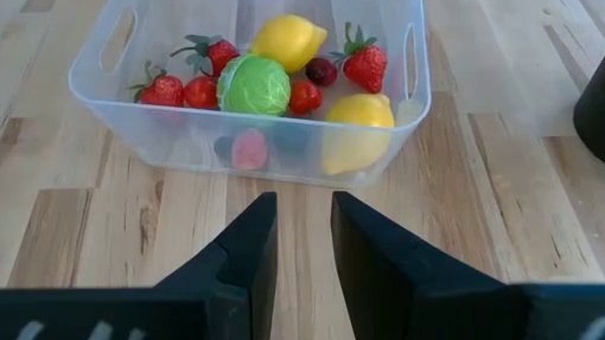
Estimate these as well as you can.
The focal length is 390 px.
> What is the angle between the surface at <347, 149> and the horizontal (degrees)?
89°
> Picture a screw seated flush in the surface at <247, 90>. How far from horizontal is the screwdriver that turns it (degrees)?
69°
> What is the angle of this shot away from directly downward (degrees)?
28°
